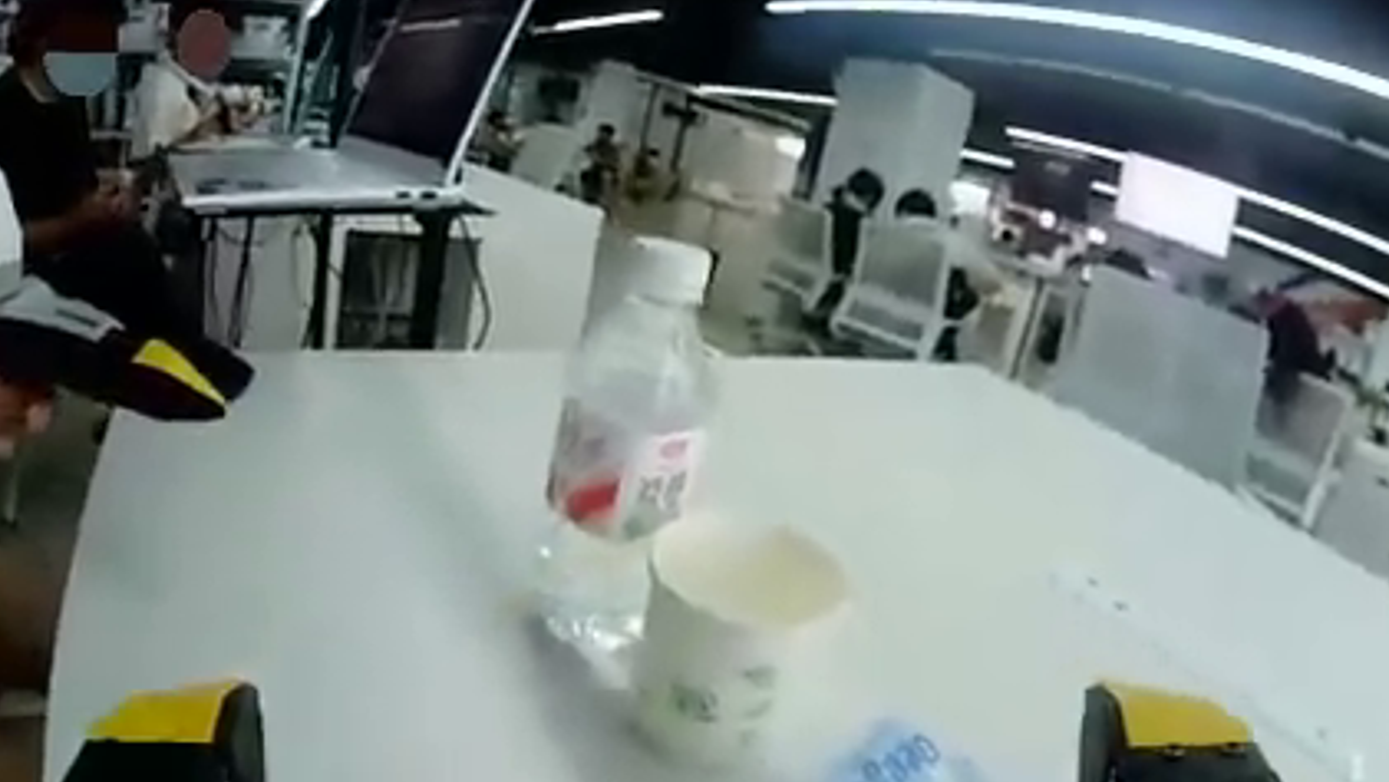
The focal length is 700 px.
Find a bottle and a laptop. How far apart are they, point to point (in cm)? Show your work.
Bottle: pixel (628, 456), depth ≈ 26.1 cm
Laptop: pixel (450, 41), depth ≈ 64.4 cm
Offset across the image ≈ 43.7 cm
Depth offset = 64.4 - 26.1 = 38.3 cm
Total distance = √(offset across the image² + depth offset²) = √(43.7² + 38.3²) = 58.1 cm
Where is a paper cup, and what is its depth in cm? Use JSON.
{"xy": [743, 595], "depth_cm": 22.2}
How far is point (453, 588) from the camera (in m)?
0.316
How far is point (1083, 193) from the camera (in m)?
3.007
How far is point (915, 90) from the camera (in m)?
4.573
